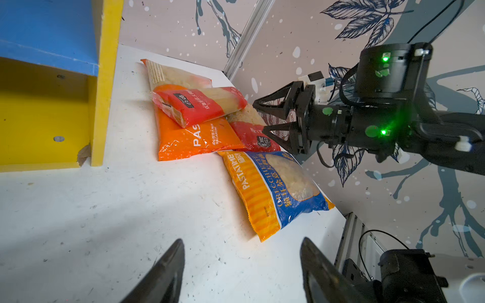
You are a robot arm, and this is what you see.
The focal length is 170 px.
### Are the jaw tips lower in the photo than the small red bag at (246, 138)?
Yes.

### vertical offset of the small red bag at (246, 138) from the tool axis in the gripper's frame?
Move the gripper 8.2 centimetres down.

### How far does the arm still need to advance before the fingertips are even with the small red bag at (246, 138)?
The small red bag at (246, 138): 32.6 centimetres.

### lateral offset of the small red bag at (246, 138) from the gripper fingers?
1.8 centimetres right, roughly.

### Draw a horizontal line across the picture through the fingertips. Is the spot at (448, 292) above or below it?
The spot at (448, 292) appears below the fingertips in the picture.

